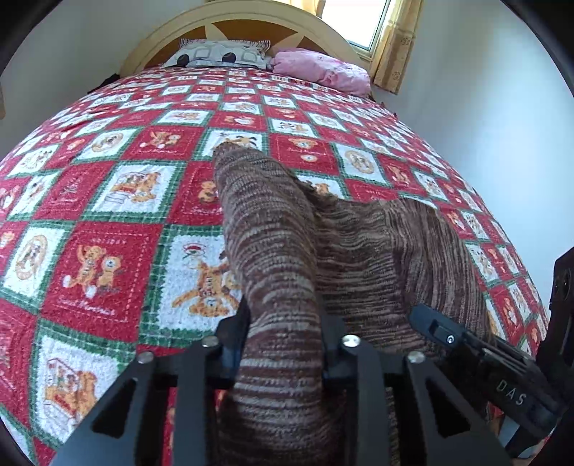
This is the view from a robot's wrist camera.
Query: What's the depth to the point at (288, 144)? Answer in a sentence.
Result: From the viewpoint of this photo, the point at (288, 144) is 28.7 centimeters away.
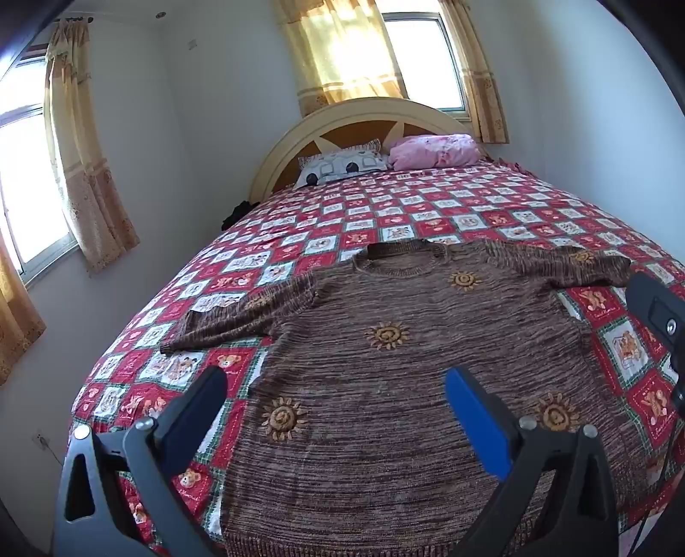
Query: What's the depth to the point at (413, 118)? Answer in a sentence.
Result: From the viewpoint of this photo, the point at (413, 118) is 151.5 centimeters away.
